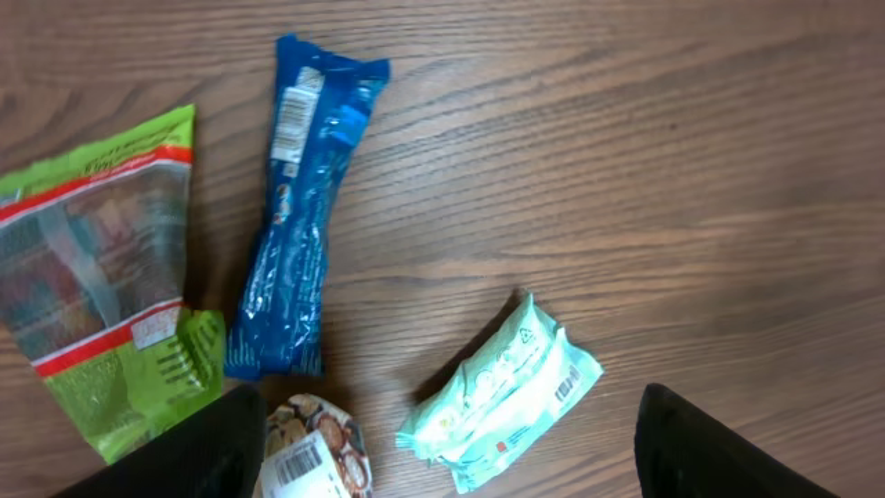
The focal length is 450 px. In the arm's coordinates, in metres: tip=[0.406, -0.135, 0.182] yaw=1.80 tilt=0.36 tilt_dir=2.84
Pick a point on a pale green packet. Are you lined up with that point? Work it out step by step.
Pale green packet: at (527, 378)
Spot straight below the gripper: (385, 259)
Offset right in the image ≈ 0.082 m
Offset up in the image ≈ -0.070 m
Image right, in the arm's axes = (cos(yaw), sin(yaw)) = (cos(1.80), sin(1.80)) = (-0.227, 0.974)
Image up, in the arm's axes = (-sin(yaw), cos(yaw)) = (-0.974, -0.227)
Move = offset right · image right + offset up · image up = 0.082 · (-0.227, 0.974) + (-0.070) · (-0.974, -0.227) = (0.050, 0.096) m
New position = tip + move = (0.406, -0.135) + (0.050, 0.096) = (0.456, -0.039) m
Distance to move = √(0.050² + 0.096²) = 0.108 m
Lined up (within 0.02 m)? 0.108 ≥ 0.02, so no
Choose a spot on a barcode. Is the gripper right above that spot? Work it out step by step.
Barcode: at (567, 386)
Spot straight below the gripper: (385, 259)
Offset right in the image ≈ 0.113 m
Offset up in the image ≈ -0.081 m
Image right, in the arm's axes = (cos(yaw), sin(yaw)) = (cos(1.80), sin(1.80)) = (-0.227, 0.974)
Image up, in the arm's axes = (-sin(yaw), cos(yaw)) = (-0.974, -0.227)
Move = offset right · image right + offset up · image up = 0.113 · (-0.227, 0.974) + (-0.081) · (-0.974, -0.227) = (0.053, 0.128) m
New position = tip + move = (0.406, -0.135) + (0.053, 0.128) = (0.459, -0.007) m
Distance to move = √(0.053² + 0.128²) = 0.139 m
Lined up (within 0.02 m)? 0.139 ≥ 0.02, so no
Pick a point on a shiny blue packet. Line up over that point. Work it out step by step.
Shiny blue packet: at (329, 85)
Spot straight below the gripper: (385, 259)
Offset right in the image ≈ -0.030 m
Offset up in the image ≈ 0.096 m
Image right, in the arm's axes = (cos(yaw), sin(yaw)) = (cos(1.80), sin(1.80)) = (-0.227, 0.974)
Image up, in the arm's axes = (-sin(yaw), cos(yaw)) = (-0.974, -0.227)
Move = offset right · image right + offset up · image up = -0.030 · (-0.227, 0.974) + 0.096 · (-0.974, -0.227) = (-0.087, -0.051) m
New position = tip + move = (0.406, -0.135) + (-0.087, -0.051) = (0.319, -0.186) m
Distance to move = √((-0.087)² + (-0.051)²) = 0.101 m
Already lined up (within 0.02 m)? 0.101 ≥ 0.02, so no
